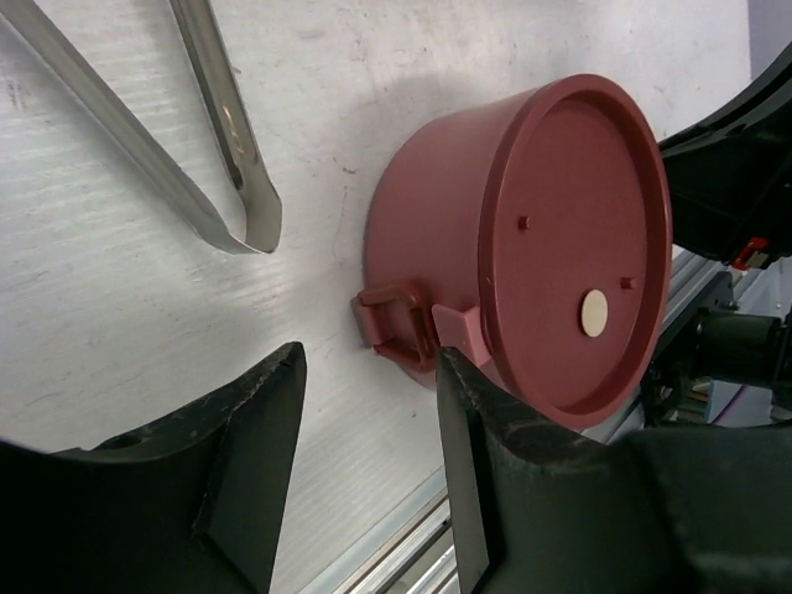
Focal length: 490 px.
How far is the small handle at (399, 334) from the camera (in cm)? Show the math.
True size ≈ 3.6 cm
Endpoints: (387, 285), (407, 368)
Size in the image = sqrt((407 - 387)^2 + (368 - 285)^2) = 85 px
Depth = focal length * true size / size in the image = 490 * 3.6 / 85 = 20.8 cm
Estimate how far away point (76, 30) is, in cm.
14.1
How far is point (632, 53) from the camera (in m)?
0.355
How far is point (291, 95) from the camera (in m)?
0.186
